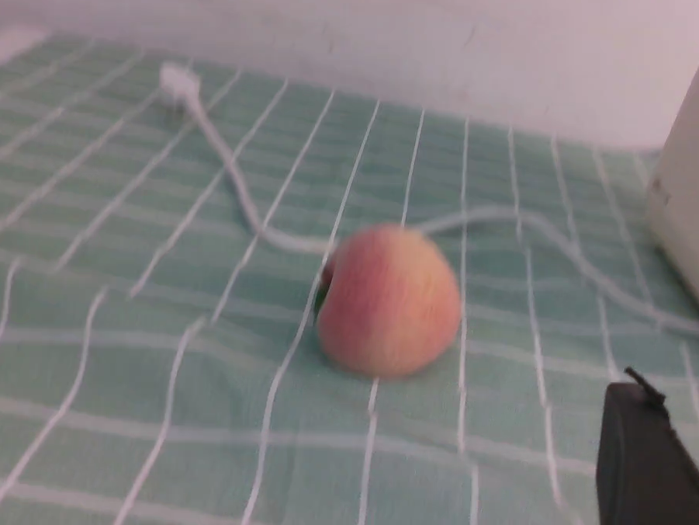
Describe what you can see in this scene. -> A round pink and orange fruit that looks like a peach sits on a green cloth with white grid lines. A white cable runs behind it, and there is a pale wall in the background. A dark gripper part shows at the lower right, and part of a pale object is at the right edge.
Exceeds 19 centimetres in width: the peach at column 389, row 299? -> No.
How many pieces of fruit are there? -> There is one piece of fruit.
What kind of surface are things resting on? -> A green cloth with white grid lines
